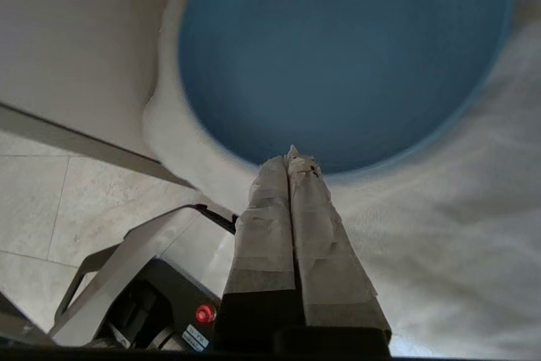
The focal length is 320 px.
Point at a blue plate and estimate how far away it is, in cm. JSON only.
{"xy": [342, 78], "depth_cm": 19.8}
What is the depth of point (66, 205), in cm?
101.1
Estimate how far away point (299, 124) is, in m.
0.20
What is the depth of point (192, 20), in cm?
22.7
